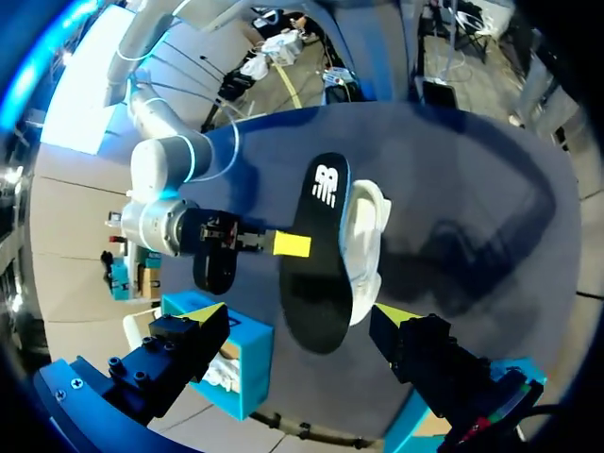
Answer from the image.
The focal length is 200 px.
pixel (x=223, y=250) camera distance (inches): 9.6
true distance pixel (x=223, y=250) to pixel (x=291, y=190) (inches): 12.1
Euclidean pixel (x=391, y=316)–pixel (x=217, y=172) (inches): 28.2
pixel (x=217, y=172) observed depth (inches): 25.8
